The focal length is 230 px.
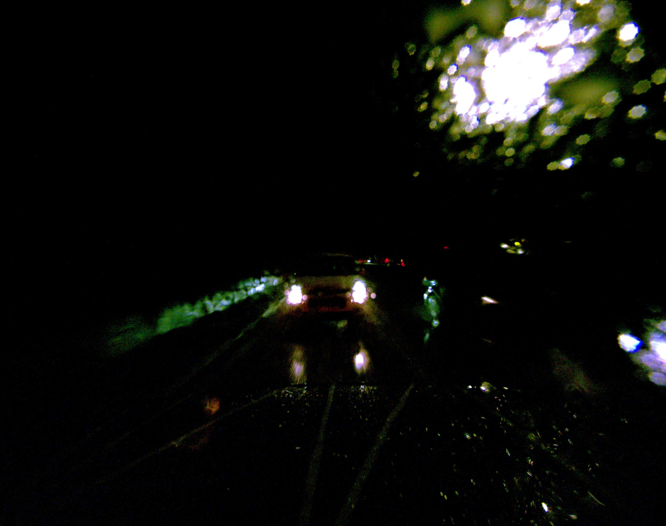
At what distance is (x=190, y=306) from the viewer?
4.91m

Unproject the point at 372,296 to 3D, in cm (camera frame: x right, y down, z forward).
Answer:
(170, 136, 1050)

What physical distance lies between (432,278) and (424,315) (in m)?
0.93

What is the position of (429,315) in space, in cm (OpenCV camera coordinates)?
(219, 113, 539)

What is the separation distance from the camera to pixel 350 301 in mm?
5611

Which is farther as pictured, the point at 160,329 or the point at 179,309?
the point at 179,309

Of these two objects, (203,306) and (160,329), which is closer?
(160,329)

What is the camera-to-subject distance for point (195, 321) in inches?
199

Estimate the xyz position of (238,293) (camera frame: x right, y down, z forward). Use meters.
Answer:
(-3.12, 0.92, 7.60)

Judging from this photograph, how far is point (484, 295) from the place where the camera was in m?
3.02

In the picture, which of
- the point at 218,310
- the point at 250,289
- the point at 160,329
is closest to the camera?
the point at 160,329

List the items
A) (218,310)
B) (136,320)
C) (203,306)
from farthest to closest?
(218,310) > (203,306) > (136,320)

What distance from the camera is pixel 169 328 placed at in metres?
4.26

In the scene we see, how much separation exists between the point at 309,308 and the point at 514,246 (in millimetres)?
86228

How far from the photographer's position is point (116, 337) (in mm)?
3214

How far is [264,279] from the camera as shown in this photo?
1035 cm

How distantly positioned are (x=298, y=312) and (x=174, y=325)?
7.59 feet

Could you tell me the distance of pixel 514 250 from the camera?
70.5 m

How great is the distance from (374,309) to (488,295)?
473 cm

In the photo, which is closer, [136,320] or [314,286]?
[136,320]

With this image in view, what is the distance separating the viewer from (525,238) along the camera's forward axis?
396 inches

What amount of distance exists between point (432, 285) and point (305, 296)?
9.04ft

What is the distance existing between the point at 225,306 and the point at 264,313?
3.77ft
